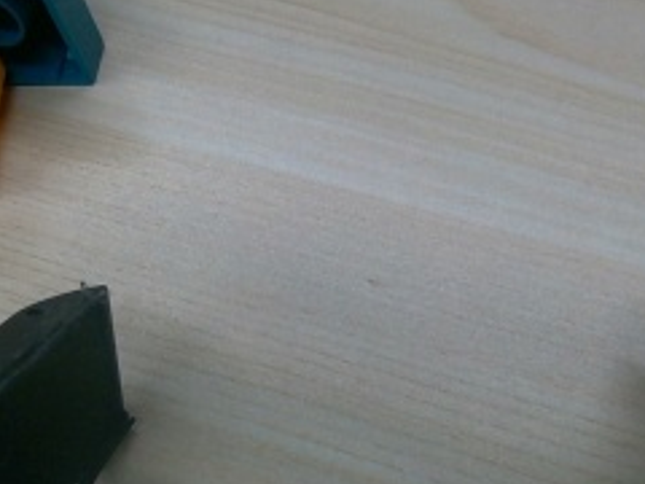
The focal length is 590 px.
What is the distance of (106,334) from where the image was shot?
0.078 meters

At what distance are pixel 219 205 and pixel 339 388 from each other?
44 millimetres

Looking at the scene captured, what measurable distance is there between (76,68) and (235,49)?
35 millimetres

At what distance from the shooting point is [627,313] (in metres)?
0.101

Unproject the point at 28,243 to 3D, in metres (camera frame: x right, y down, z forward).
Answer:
(-0.056, 0.000, 0.114)

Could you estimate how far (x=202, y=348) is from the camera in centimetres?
10.2

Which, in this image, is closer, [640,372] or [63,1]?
[640,372]

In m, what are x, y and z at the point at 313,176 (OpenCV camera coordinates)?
(-0.002, -0.013, 0.119)

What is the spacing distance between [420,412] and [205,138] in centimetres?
7.1

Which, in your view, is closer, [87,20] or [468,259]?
[468,259]

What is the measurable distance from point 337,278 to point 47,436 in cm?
5.6

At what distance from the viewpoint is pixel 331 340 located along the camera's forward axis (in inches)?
3.99

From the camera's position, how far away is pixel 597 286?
10.4cm

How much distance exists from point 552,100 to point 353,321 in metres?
0.067

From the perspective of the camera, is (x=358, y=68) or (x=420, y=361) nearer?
(x=420, y=361)

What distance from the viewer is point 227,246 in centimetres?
11.1

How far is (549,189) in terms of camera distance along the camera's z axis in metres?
0.115

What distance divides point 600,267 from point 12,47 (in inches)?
5.09

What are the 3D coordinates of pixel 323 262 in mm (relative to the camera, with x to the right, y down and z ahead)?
(0, 4, 109)

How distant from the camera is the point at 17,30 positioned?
0.403 feet

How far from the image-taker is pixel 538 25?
13.8cm
